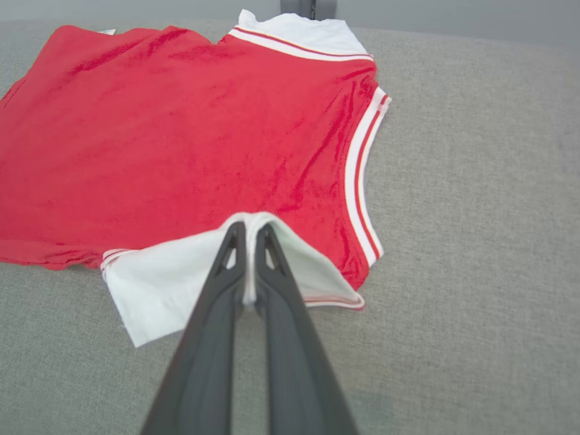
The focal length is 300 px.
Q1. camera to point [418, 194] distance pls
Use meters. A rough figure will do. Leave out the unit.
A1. 0.24

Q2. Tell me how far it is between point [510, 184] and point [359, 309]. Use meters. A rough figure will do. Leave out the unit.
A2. 0.16

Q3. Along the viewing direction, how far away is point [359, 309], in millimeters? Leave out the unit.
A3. 210

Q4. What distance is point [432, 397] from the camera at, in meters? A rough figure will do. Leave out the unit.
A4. 0.20

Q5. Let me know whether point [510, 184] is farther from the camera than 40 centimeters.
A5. no

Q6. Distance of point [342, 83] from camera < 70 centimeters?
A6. yes

